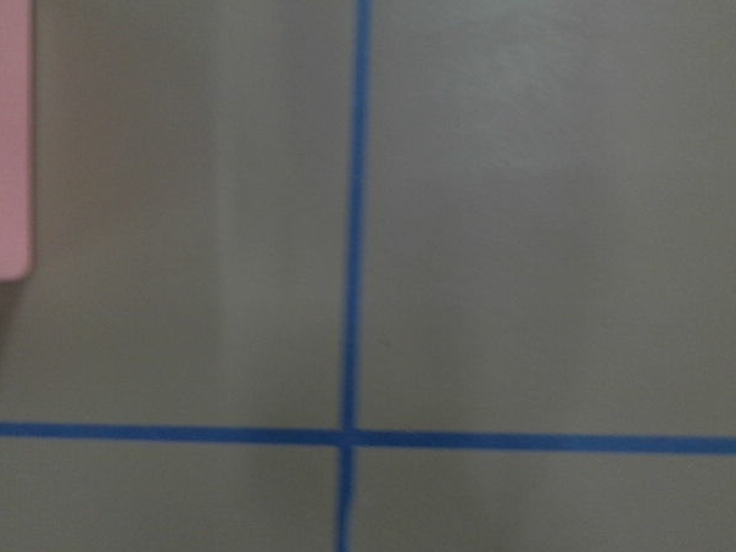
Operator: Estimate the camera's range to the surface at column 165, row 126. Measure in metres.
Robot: 0.377 metres.
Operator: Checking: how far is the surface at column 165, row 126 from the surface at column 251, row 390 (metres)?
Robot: 0.185 metres.
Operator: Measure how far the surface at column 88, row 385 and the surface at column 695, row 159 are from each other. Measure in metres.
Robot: 0.400 metres.
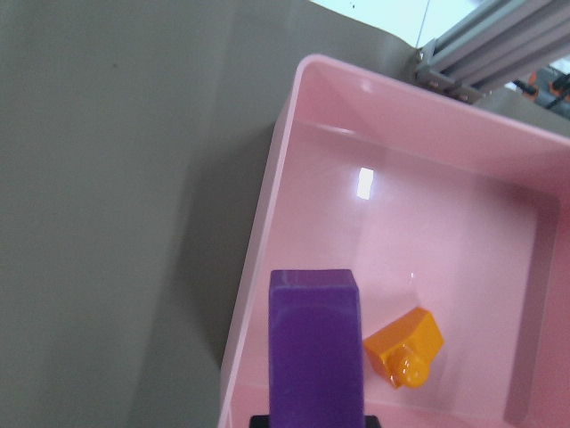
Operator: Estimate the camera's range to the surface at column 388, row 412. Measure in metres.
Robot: 0.364 metres.
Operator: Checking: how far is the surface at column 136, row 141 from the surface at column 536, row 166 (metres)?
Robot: 0.336 metres.
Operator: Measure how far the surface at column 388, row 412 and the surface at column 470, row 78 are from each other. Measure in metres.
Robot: 0.299 metres.
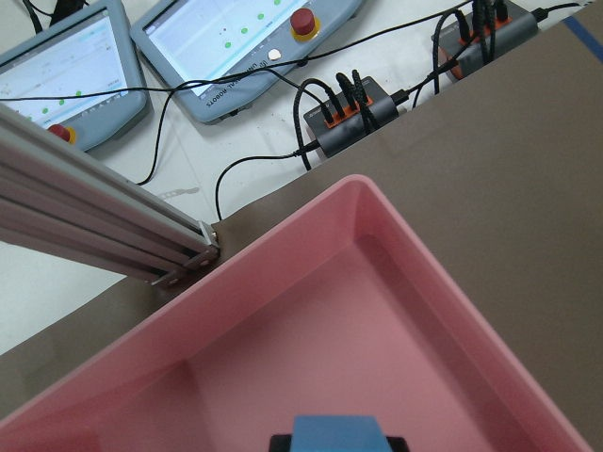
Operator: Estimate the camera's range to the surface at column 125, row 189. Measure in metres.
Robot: 0.284 metres.
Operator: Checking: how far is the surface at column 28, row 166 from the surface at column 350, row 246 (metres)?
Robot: 0.242 metres.
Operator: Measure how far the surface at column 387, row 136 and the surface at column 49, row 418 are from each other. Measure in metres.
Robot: 0.357 metres.
